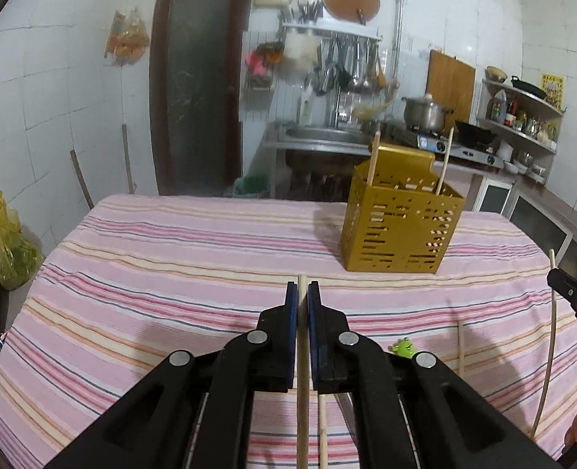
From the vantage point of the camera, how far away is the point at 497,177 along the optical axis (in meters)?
1.04

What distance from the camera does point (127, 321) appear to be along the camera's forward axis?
231 mm

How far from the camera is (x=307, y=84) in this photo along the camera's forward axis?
1.29 metres

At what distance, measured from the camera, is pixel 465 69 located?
3.765 ft

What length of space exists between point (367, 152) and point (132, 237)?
930 millimetres

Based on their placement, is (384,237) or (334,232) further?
(334,232)

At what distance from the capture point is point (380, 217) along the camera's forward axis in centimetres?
29.3

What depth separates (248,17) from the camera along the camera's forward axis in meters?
1.06

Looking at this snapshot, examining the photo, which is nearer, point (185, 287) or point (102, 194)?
point (185, 287)

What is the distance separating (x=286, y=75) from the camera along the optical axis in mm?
1270

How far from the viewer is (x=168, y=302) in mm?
265

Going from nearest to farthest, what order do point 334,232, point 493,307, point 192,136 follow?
point 493,307 → point 334,232 → point 192,136

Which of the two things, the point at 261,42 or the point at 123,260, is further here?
the point at 261,42

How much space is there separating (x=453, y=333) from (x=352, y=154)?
0.97m

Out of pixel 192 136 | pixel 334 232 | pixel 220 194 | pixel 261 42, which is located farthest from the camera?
pixel 220 194

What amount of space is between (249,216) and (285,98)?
3.973ft

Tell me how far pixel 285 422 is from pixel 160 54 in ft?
6.03

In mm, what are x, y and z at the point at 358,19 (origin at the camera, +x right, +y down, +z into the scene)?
(407, -1316, 1049)

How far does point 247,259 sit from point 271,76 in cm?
134.3

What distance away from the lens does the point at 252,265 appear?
33.4cm

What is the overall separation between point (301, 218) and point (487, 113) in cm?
194.0

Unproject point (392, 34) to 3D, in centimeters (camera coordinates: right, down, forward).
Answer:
(64.3, -127.3, 109.2)

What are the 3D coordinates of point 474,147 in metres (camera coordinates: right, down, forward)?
(1.113, -0.520, 1.123)
